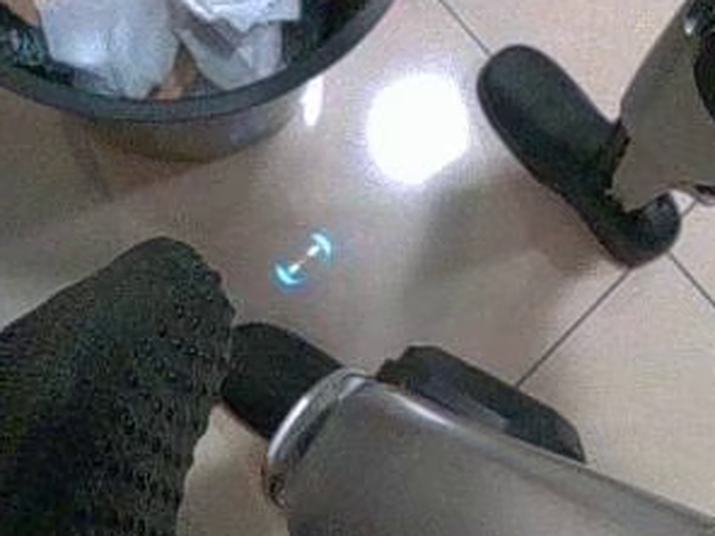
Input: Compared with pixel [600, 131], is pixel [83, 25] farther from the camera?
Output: No.
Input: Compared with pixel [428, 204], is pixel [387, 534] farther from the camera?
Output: No.
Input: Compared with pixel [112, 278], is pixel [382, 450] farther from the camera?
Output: Yes.
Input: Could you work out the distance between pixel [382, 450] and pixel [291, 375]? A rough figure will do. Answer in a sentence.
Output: They're about 38 centimeters apart.
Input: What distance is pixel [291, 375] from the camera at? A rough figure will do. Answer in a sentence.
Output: I'd say 62 centimeters.
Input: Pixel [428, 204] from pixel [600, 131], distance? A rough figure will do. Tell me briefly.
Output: approx 13 centimeters
